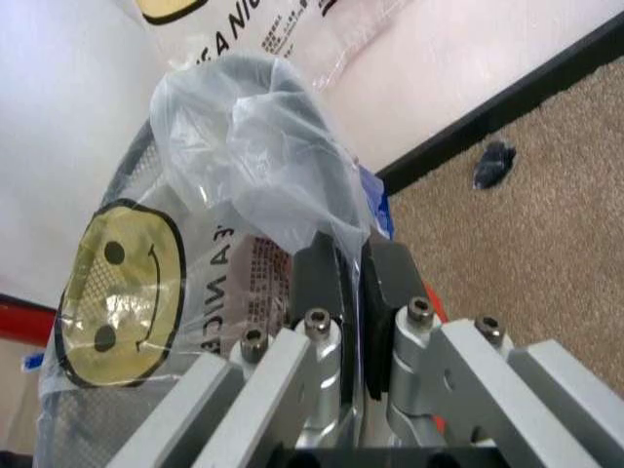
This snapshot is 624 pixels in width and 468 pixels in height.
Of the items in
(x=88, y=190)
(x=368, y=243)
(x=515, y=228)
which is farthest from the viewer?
(x=88, y=190)

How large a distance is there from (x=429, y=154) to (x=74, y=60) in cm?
46.1

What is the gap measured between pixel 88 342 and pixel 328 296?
20.2 centimetres

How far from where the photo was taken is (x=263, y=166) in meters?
0.12

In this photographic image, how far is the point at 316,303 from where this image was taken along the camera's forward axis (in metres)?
0.10

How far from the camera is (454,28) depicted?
0.36m

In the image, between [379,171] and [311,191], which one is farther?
[379,171]

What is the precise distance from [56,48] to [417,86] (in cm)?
41.7

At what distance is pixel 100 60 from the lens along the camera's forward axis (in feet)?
1.16

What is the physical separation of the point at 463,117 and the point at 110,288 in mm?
443

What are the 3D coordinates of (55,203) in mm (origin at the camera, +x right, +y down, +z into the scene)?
(-407, -40, 502)

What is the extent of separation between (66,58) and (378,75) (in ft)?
1.17

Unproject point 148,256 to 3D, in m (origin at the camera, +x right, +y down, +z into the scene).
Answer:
(-0.118, 0.011, 0.232)

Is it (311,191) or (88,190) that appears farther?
(88,190)

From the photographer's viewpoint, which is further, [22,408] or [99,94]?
[22,408]

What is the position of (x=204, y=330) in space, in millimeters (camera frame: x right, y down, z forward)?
(-81, 54, 244)

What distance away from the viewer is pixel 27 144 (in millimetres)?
421

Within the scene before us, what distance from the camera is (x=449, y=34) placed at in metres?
0.36

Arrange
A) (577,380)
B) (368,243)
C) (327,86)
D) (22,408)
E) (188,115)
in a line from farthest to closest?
1. (22,408)
2. (327,86)
3. (188,115)
4. (368,243)
5. (577,380)

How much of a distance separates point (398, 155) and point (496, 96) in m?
0.14

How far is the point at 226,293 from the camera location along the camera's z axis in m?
0.25

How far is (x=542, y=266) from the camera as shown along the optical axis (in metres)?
0.38

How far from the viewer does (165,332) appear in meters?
0.24
